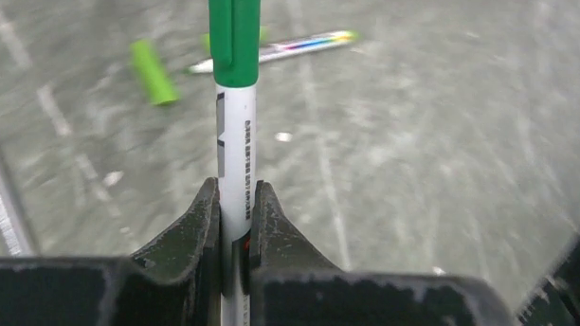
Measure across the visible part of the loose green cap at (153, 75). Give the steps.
True size ~ 4.3 cm
Opposite edges: (136, 41), (167, 104)
Size in the image = sqrt((167 - 136)**2 + (104 - 41)**2) = 70 px
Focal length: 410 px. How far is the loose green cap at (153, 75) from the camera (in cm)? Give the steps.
Distance from the camera = focal length * true size / size in the image = 410 * 4.3 / 70 = 25.2 cm
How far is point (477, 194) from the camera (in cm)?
33.8
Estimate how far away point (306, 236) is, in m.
0.272
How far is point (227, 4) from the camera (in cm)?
8.7
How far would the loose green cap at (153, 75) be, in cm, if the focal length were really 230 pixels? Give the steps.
Distance from the camera = focal length * true size / size in the image = 230 * 4.3 / 70 = 14.1 cm
